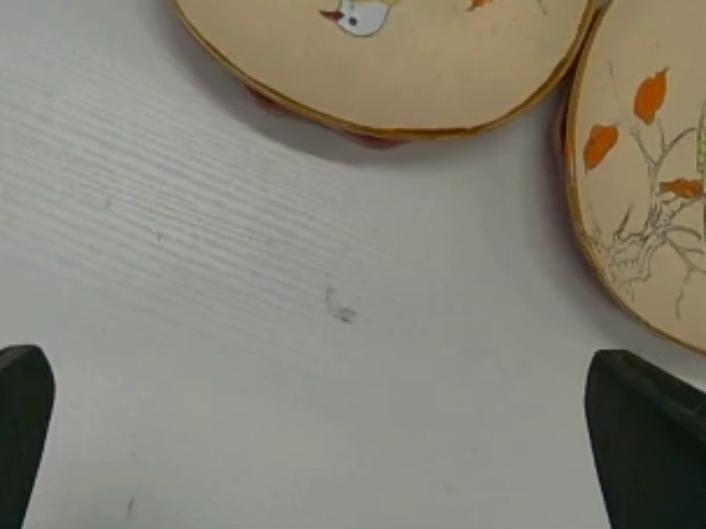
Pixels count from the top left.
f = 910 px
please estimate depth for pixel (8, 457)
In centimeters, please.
13.1 cm
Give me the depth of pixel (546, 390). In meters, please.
0.409 m
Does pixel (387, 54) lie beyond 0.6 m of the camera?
no
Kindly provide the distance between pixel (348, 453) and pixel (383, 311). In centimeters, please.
6.2 cm
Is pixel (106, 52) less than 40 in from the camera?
yes
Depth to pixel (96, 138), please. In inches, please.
14.7 in
